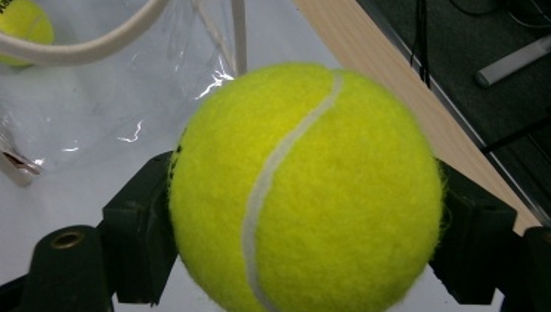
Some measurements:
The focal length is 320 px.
Kindly provide the distance between the ball near (x=305, y=197) and the spot at pixel (x=538, y=2). Round it. -> 189 centimeters
